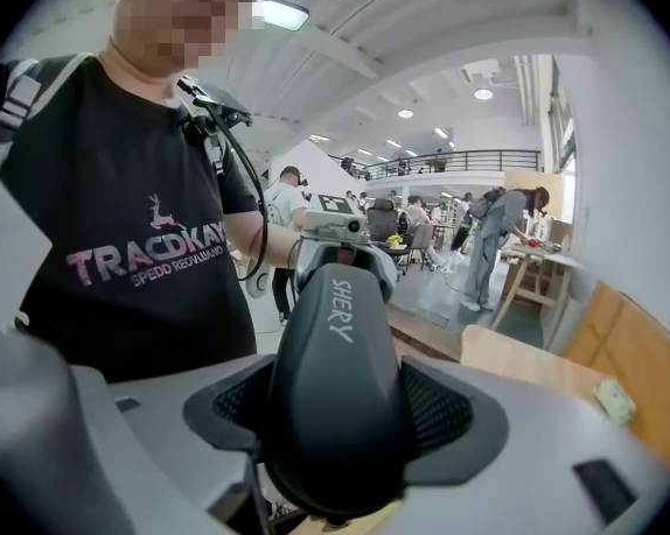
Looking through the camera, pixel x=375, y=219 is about 99.4 in away.
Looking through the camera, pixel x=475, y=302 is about 61.7 in away.
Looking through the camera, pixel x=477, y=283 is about 59.3 in away.
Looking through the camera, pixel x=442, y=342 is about 49.5 in away.
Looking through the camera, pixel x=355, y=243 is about 9.8 in away.
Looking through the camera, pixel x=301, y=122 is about 101.8 in away.
